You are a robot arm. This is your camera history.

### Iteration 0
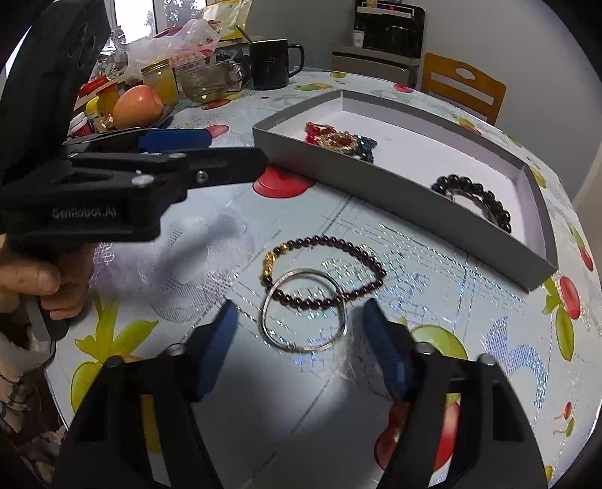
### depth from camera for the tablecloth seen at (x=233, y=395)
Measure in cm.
9.6

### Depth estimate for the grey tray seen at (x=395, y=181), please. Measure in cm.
14.4

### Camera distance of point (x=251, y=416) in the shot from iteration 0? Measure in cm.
8.9

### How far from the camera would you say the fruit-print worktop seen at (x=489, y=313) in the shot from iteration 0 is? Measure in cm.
11.2


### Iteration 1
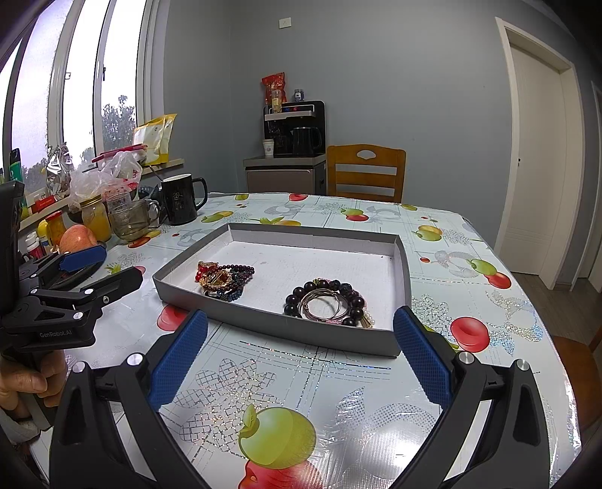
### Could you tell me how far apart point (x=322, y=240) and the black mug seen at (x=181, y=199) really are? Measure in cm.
36.1

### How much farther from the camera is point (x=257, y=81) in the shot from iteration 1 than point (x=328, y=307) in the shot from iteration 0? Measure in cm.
116.2

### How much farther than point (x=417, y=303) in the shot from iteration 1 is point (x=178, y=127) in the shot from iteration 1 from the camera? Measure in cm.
80.9

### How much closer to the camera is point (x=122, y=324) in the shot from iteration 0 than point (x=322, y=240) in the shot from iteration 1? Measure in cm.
24.5

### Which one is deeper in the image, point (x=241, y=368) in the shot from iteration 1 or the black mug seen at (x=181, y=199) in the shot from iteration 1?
black mug seen at (x=181, y=199) in the shot from iteration 1

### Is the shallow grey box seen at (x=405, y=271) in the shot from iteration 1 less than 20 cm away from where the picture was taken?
no

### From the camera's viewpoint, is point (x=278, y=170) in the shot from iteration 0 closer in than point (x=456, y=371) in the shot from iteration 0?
no

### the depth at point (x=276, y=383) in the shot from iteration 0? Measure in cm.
10.0

